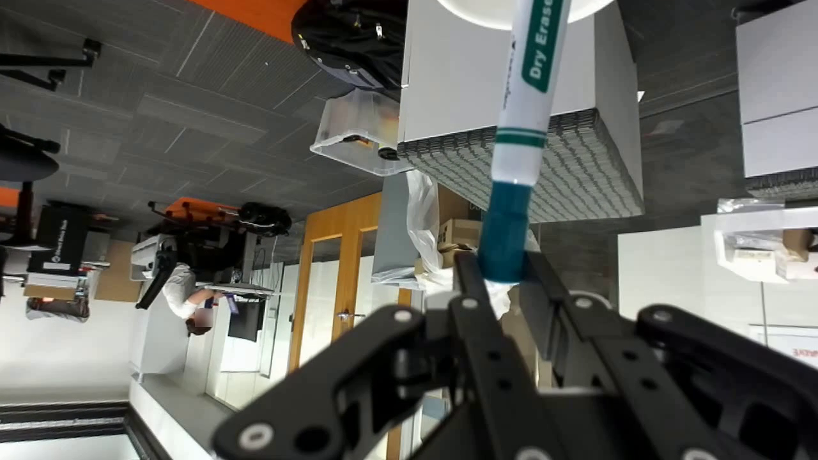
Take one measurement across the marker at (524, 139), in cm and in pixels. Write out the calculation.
Real size: about 1.7 cm
Edge pixels: (495, 135), (545, 143)
Size in pixels = sqrt((545 - 495)^2 + (143 - 135)^2) = 51 px
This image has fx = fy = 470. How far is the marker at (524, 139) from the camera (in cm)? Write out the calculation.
Depth = focal length * real size / size in pixels = 470 * 1.7 / 51 = 15.7 cm
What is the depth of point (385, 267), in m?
2.894
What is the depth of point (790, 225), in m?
1.257
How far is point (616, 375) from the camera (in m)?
0.092
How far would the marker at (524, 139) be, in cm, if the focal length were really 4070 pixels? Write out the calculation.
Depth = focal length * real size / size in pixels = 4070 * 1.7 / 51 = 135.7 cm
